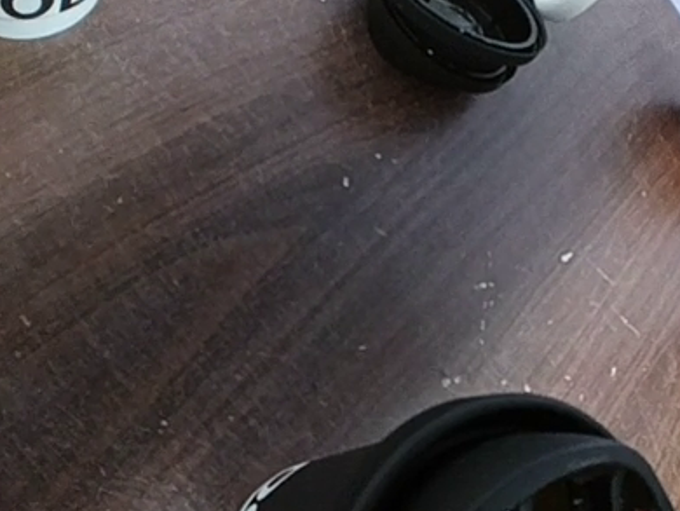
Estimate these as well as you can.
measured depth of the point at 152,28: 22 centimeters
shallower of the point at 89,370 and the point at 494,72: the point at 89,370
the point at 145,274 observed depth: 19 centimeters
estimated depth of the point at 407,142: 26 centimeters
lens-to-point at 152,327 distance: 19 centimeters
